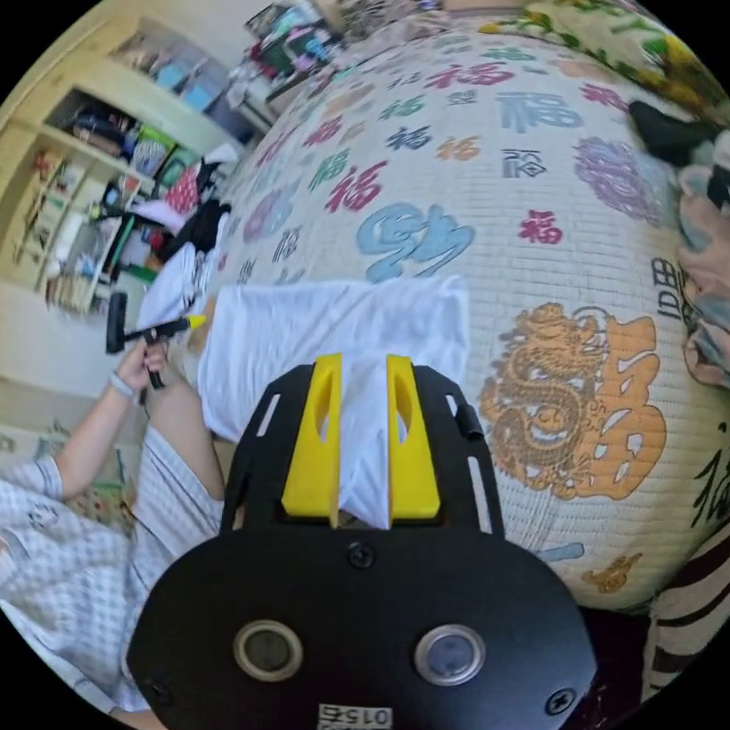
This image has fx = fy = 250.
What depth does the camera see the surface at (586, 356) at, in cm?
15.9
What is the depth separation between the surface at (418, 414) and the surface at (316, 315), the farther of the two, in cm?
23.1
How far away does the surface at (365, 233) sit from the point where this was shot, in cm?
30.5
Work out which of the surface at (428, 160) and the surface at (558, 341) is closer to the camera.
surface at (558, 341)
Let me know the depth of the surface at (537, 211). Give it in cm.
19.6
